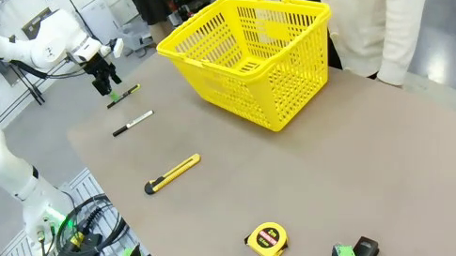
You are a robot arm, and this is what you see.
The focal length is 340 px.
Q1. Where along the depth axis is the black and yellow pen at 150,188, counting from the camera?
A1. The depth is 73 centimeters.

